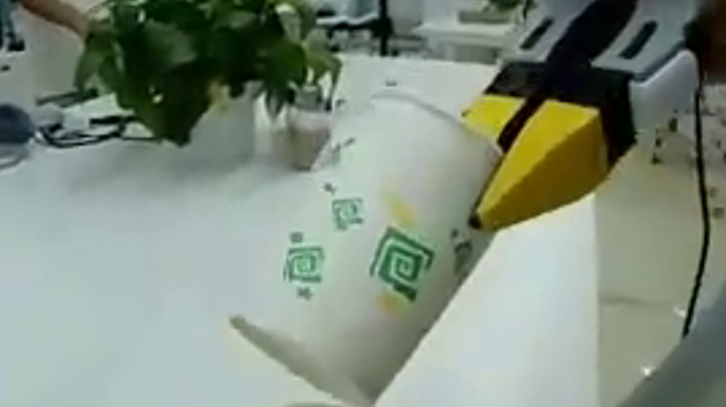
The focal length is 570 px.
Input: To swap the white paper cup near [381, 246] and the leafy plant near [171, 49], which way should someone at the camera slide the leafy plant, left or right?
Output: right
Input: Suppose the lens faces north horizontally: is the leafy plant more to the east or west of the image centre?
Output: west
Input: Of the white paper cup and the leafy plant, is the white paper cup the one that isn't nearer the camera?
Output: no
